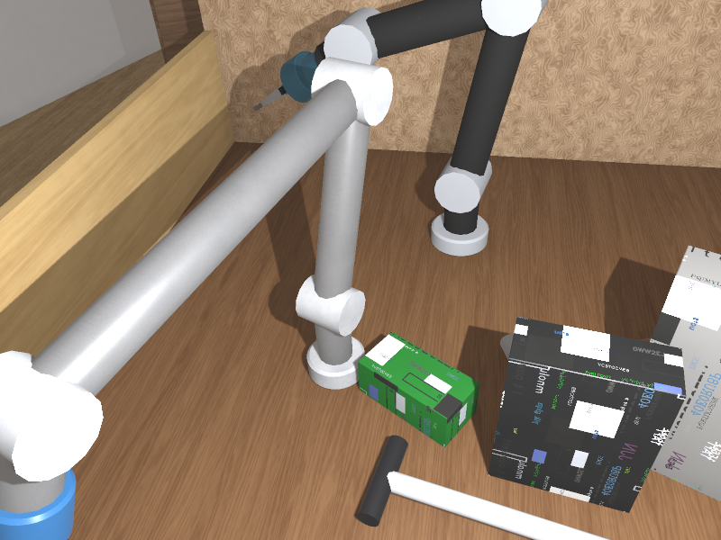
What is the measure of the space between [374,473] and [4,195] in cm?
244.3

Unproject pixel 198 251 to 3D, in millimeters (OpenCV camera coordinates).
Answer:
(-131, -15, 481)

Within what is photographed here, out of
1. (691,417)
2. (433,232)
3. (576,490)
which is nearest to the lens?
(691,417)

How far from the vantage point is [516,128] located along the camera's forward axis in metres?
1.283

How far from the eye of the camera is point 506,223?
44.61 inches

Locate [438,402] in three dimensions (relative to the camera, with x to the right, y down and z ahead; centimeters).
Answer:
(9.8, 16.6, 74.2)

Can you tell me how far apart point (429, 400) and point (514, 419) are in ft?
0.412

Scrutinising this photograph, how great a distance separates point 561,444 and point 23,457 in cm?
51.8

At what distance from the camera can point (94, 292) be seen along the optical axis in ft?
3.078

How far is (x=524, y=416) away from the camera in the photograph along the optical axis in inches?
25.17

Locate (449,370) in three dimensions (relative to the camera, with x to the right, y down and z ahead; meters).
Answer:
(0.117, 0.132, 0.781)

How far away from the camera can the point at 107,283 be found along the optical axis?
972 millimetres

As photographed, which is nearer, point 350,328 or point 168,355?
point 350,328

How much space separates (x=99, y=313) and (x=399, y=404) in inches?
17.81

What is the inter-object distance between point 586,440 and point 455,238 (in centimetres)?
48.4

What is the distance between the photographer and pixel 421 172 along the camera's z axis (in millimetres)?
1292

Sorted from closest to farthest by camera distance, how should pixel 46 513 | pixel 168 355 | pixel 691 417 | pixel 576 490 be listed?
pixel 46 513 → pixel 691 417 → pixel 576 490 → pixel 168 355

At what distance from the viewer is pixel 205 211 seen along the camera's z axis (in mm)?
501

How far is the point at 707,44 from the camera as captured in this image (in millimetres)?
1109

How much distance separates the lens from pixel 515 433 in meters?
0.663

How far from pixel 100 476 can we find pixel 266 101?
2.134 feet

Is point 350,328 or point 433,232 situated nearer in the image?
point 350,328

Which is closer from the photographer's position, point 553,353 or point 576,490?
point 553,353
